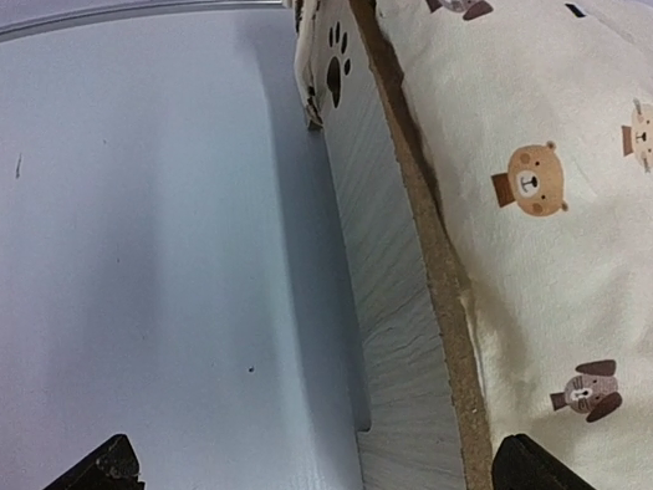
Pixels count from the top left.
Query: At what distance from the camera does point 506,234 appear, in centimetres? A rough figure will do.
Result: 14
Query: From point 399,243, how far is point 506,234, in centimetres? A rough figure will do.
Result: 5
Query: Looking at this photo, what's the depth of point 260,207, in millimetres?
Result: 318
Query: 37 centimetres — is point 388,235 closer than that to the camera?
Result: yes
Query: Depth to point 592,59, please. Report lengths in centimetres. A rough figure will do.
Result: 15
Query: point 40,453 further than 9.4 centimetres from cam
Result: yes
